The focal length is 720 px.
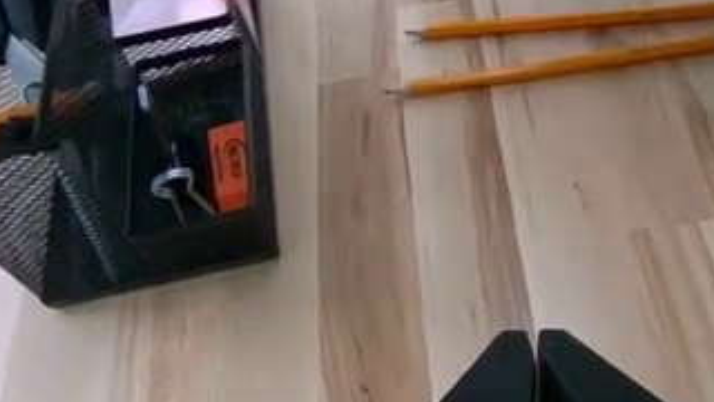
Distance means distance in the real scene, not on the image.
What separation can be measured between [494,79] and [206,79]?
149 millimetres

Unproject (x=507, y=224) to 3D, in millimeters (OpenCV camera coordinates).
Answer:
(67, 10, 317)

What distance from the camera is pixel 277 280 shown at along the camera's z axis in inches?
12.88

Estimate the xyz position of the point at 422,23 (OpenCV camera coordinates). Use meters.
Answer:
(0.037, -0.097, 0.402)

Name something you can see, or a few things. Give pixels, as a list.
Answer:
- black mesh organizer [97,170]

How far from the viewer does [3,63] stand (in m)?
0.31

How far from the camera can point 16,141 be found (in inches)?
10.75

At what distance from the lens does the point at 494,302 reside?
11.67 inches

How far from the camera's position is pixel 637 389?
0.08 m

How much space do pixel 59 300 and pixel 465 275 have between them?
0.18 m

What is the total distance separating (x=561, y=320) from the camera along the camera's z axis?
28.5 centimetres

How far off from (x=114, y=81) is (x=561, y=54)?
0.698 ft

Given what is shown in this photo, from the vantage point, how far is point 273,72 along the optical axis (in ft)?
1.33

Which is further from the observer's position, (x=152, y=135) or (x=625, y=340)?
(x=152, y=135)

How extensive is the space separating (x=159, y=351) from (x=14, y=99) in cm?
11.4

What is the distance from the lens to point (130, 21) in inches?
17.23

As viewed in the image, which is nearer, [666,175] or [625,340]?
[625,340]

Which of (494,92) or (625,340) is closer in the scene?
(625,340)
